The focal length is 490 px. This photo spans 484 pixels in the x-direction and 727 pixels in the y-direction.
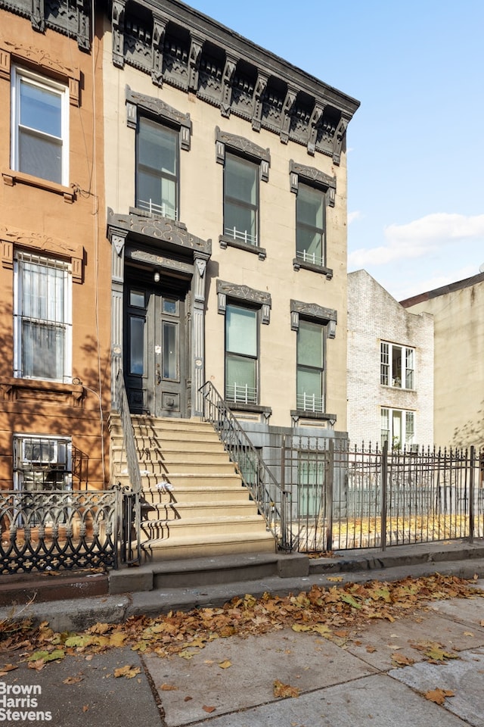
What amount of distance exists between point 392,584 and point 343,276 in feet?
29.4

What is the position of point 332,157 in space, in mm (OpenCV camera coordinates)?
(2597, -5900, 14164)

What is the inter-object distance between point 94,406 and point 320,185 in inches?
347

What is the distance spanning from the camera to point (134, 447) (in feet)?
24.9

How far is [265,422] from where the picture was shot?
11945mm

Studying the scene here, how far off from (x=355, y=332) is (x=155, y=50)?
1133 centimetres

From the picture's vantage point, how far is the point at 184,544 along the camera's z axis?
687cm

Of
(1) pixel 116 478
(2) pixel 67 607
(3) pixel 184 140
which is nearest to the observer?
(2) pixel 67 607

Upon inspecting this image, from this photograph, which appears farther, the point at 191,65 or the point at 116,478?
the point at 191,65

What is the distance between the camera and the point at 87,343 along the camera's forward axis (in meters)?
9.55

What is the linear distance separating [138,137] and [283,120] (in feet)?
14.1

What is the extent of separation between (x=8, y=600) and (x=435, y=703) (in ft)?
14.1

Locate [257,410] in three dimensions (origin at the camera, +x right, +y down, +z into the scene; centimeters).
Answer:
(37, 111, 1180)

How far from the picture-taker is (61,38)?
32.4 feet

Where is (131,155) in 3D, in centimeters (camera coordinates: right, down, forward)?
(-236, -443, 1052)

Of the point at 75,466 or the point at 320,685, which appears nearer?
the point at 320,685

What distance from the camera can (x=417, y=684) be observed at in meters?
4.15

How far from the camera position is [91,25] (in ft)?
33.3

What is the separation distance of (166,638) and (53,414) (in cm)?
512

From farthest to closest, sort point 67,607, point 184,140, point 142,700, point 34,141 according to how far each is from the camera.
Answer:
1. point 184,140
2. point 34,141
3. point 67,607
4. point 142,700

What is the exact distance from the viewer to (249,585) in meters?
6.42

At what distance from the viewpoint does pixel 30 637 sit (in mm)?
4953
